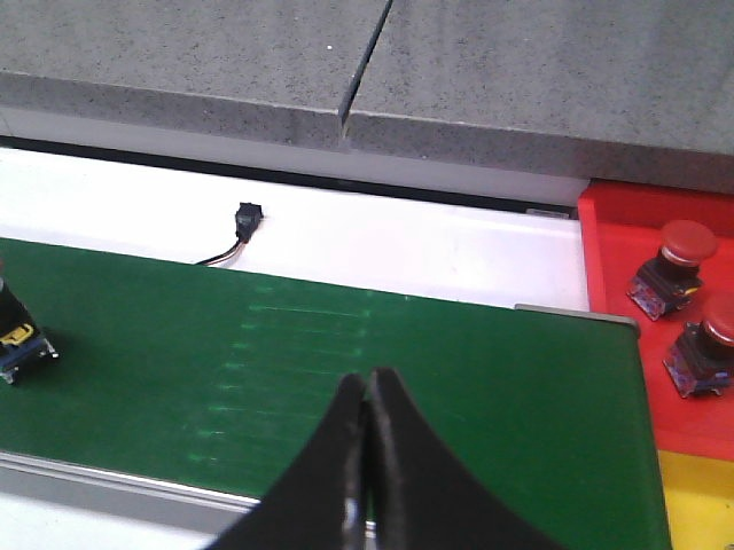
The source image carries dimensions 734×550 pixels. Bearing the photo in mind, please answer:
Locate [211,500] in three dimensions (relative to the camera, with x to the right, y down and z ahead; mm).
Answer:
(-79, 124, 296)

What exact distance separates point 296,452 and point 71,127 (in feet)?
1.458

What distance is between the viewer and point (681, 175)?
1.526 ft

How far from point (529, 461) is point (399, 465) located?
253mm

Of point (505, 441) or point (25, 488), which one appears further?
point (25, 488)

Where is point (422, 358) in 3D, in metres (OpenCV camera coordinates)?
(0.036, 0.059, 0.345)

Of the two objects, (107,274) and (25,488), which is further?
(107,274)

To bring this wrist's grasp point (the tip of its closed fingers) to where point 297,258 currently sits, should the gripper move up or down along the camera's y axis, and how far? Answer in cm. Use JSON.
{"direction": "up", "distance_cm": 3.5}

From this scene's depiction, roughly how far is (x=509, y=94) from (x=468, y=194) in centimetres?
10.0

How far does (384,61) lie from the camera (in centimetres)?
54.5

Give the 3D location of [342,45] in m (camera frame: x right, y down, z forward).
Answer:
(-0.021, -0.216, 0.567)

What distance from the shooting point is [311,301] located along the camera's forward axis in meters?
0.373

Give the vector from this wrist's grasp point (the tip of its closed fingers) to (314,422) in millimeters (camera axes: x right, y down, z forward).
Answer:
(-30, 58, 201)

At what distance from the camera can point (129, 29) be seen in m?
0.588

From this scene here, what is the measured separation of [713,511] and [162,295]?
375 mm

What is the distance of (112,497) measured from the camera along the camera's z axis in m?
0.321

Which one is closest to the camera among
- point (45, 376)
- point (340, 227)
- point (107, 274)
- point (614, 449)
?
point (614, 449)

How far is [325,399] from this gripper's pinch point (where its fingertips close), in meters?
0.217

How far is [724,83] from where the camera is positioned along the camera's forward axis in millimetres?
516

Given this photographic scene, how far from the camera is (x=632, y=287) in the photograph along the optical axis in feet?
1.495

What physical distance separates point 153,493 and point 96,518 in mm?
74

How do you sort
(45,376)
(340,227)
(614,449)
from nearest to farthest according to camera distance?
(614,449) < (45,376) < (340,227)

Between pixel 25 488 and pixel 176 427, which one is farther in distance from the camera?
pixel 25 488

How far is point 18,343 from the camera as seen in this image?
1.057 ft

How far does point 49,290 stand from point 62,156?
27.4cm

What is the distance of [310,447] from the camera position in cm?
8.4

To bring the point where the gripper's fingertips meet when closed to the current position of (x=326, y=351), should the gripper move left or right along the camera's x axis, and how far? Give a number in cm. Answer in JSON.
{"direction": "left", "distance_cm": 2.6}
